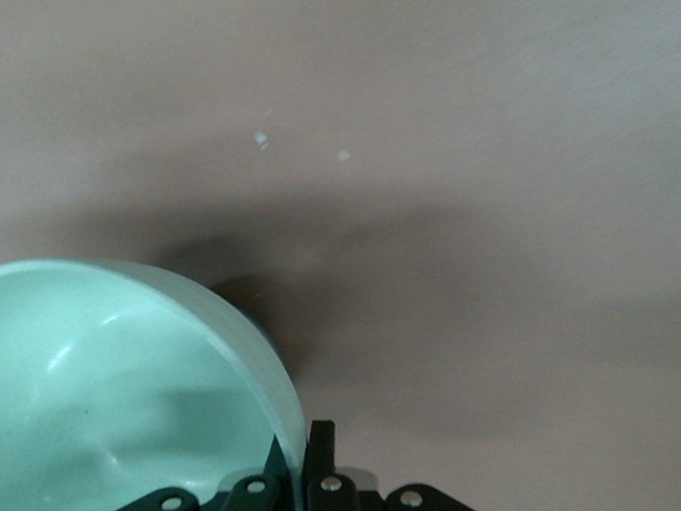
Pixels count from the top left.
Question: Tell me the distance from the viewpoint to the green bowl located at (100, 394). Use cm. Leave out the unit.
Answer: 17.6

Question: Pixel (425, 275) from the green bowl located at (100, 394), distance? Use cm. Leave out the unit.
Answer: 15.8

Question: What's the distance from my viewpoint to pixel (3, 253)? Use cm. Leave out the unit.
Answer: 31.0

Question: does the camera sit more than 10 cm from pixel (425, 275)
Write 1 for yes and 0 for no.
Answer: 1

